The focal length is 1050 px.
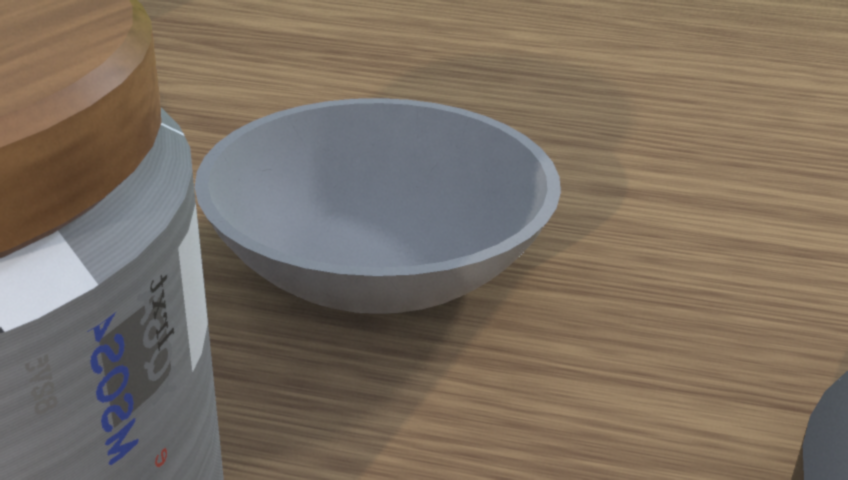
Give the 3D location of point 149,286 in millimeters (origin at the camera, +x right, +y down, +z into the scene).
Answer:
(-32, 5, 122)

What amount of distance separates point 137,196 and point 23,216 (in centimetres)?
1.8

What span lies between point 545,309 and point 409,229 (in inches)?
1.65

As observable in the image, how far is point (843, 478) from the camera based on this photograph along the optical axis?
16.4cm

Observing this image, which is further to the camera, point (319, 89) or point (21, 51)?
point (319, 89)

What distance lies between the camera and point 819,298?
0.247m

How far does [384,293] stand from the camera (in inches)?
8.35

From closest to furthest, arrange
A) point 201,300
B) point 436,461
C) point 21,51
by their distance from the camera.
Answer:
point 21,51 < point 201,300 < point 436,461

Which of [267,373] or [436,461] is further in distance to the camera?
[267,373]

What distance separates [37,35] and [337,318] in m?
0.125

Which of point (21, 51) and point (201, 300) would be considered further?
point (201, 300)

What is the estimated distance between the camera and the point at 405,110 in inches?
10.79

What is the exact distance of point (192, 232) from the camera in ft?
0.442

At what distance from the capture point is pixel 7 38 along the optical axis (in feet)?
0.390

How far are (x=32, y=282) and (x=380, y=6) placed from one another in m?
0.315

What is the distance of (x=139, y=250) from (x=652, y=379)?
133mm

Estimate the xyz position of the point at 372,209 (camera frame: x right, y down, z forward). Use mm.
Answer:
(-13, -8, 268)

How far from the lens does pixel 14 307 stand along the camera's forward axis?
0.107m

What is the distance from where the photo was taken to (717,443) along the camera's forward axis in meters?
0.204

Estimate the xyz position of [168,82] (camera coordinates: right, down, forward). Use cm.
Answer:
(-8.3, -5.1, 34.1)

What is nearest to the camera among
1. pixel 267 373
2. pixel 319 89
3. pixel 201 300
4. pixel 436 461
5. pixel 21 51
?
pixel 21 51

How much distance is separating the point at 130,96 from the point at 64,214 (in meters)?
0.016

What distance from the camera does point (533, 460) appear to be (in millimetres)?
199
